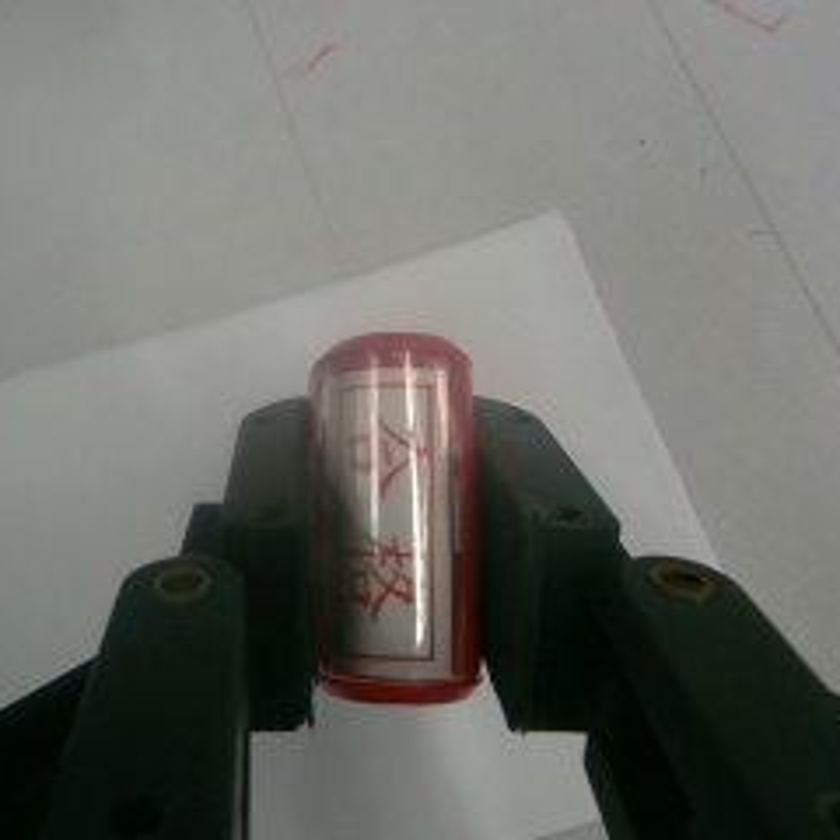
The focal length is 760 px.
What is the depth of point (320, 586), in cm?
8.8
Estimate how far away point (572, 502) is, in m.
0.078
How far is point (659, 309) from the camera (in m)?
0.158
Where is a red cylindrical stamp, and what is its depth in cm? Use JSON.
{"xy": [393, 379], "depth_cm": 9.1}
